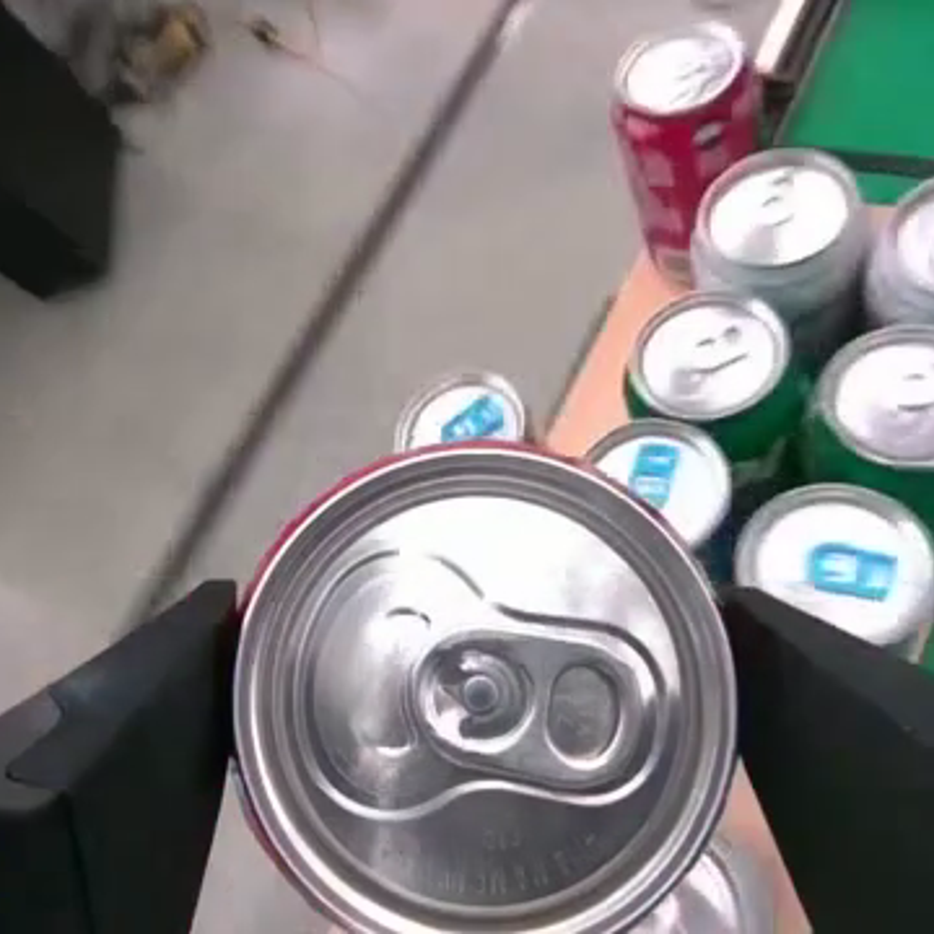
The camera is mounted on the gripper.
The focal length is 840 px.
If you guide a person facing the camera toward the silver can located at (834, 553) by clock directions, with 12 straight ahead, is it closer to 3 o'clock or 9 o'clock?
9 o'clock
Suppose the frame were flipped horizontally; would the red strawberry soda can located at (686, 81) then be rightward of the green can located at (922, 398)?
yes
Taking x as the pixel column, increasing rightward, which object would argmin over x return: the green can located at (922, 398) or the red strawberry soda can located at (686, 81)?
the red strawberry soda can
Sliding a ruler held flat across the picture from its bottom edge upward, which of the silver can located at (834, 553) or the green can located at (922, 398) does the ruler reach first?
the silver can
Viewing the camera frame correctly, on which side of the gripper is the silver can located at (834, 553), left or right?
right
